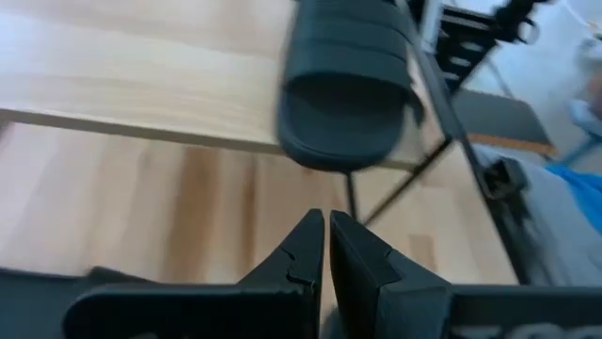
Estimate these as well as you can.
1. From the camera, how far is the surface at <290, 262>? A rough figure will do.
0.07 meters
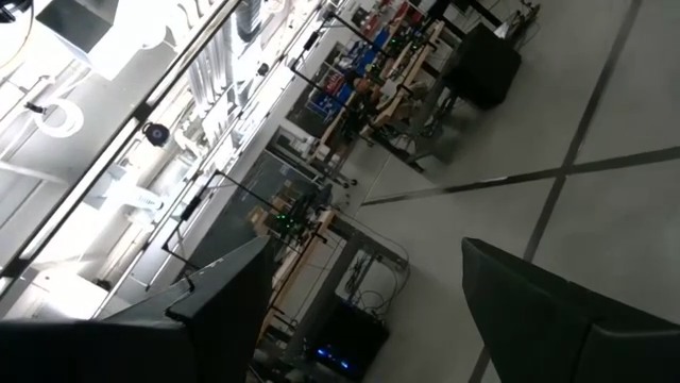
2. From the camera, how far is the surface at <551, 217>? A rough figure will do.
1.91 meters
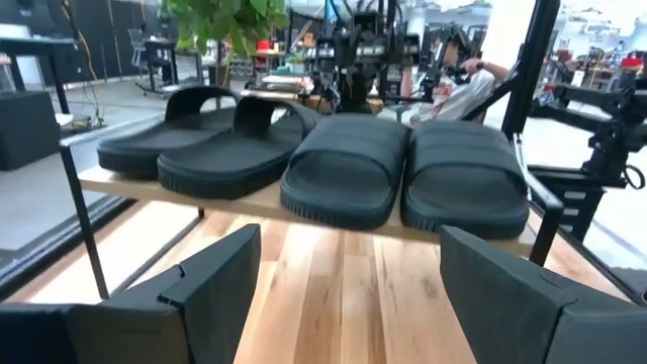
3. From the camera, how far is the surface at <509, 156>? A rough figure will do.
0.26 meters
